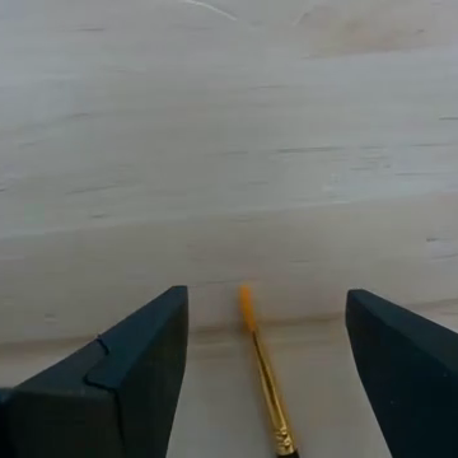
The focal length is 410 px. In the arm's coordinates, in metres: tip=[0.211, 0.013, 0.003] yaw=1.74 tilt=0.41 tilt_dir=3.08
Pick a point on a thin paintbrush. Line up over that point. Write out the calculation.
Thin paintbrush: pixel (283, 433)
Going straight down, the gripper lands at: (264, 301)
Offset right in the image ≈ 0.005 m
Offset up in the image ≈ -0.036 m
Image right, in the arm's axes = (cos(yaw), sin(yaw)) = (cos(1.74), sin(1.74)) = (-0.168, 0.986)
Image up, in the arm's axes = (-sin(yaw), cos(yaw)) = (-0.986, -0.168)
Move = offset right * image right + offset up * image up = 0.005 * (-0.168, 0.986) + (-0.036) * (-0.986, -0.168) = (0.035, 0.011) m
New position = tip + move = (0.211, 0.013) + (0.035, 0.011) = (0.246, 0.024) m
Length of the move = sqrt(0.035^2 + 0.011^2) = 0.037 m
Lined up before moving (within 0.02 m)? 0.037 >= 0.02, so no
